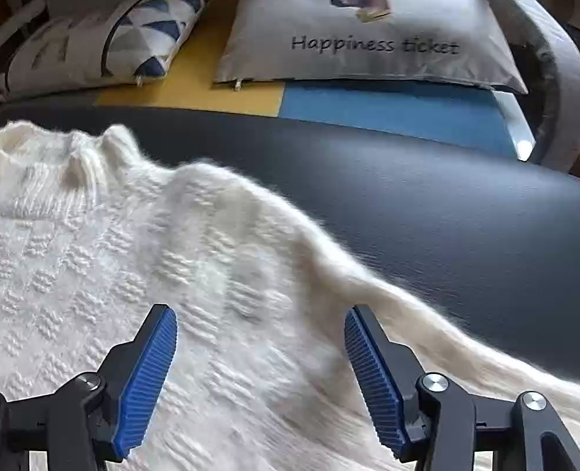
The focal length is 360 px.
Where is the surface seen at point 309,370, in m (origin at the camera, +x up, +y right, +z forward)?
(-0.053, 0.008, 0.135)

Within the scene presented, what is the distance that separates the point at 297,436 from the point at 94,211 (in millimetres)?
157

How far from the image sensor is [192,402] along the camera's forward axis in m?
0.128

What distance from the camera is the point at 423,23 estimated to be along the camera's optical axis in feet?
1.549

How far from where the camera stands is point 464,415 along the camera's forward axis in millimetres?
67

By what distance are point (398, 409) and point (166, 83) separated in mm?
656

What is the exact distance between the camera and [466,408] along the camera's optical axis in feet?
0.226

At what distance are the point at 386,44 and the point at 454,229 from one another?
1.431 feet

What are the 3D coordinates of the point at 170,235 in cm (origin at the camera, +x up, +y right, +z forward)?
(0.0, -5.8, 16.8)

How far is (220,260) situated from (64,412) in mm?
106

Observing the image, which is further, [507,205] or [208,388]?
[507,205]

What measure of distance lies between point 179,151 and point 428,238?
16.4cm

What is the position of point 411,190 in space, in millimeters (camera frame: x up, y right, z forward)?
(25, 70, 196)

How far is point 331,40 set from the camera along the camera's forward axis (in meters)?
0.507

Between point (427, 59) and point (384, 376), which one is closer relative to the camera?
point (384, 376)

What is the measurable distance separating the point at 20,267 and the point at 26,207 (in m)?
0.045

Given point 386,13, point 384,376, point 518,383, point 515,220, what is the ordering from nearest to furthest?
1. point 384,376
2. point 518,383
3. point 515,220
4. point 386,13

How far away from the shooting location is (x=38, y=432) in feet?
0.190

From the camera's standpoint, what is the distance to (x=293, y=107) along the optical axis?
0.518 m

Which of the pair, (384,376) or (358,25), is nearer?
(384,376)

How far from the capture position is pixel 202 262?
0.161m

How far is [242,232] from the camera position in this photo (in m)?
0.165

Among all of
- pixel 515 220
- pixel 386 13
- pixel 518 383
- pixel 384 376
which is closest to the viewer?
pixel 384 376
